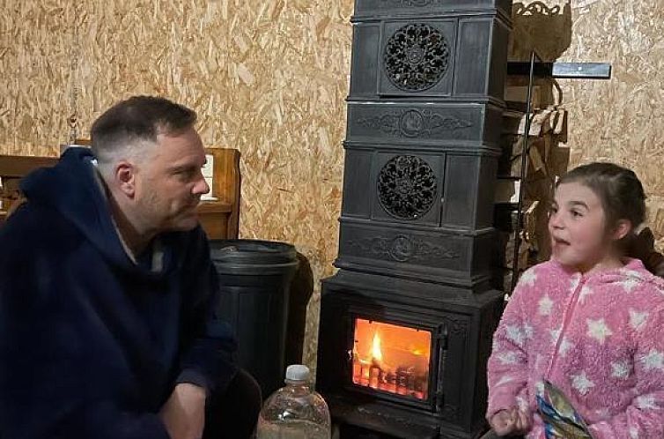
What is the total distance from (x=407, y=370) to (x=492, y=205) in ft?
2.15

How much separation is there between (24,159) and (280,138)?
1.24 metres

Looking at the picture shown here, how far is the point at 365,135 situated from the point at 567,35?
0.85m

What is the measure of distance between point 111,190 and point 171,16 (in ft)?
6.81

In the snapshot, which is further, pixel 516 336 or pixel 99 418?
pixel 516 336

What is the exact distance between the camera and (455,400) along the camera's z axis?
2396mm

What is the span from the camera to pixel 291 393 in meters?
2.46

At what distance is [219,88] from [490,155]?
1447 mm

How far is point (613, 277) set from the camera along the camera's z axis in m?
1.68

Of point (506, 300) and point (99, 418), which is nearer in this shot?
point (99, 418)

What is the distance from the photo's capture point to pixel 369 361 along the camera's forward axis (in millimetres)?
2582

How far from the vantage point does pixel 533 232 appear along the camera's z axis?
269cm

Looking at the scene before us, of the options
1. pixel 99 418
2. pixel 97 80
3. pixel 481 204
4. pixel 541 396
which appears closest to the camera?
pixel 99 418

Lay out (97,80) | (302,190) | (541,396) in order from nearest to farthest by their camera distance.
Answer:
(541,396), (302,190), (97,80)

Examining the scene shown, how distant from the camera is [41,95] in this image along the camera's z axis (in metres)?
3.91

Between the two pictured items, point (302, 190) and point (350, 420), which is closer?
point (350, 420)

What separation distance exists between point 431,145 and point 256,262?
805 millimetres

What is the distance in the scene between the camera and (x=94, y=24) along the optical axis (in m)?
3.64

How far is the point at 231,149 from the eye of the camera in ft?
10.7

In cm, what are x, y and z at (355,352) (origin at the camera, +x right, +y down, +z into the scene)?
(9, 49, 259)

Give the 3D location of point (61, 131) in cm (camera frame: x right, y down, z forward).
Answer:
(-147, -48, 385)

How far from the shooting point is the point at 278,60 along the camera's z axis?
3.13 m

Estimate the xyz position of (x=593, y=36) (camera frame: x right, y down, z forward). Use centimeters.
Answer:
(95, -66, 257)
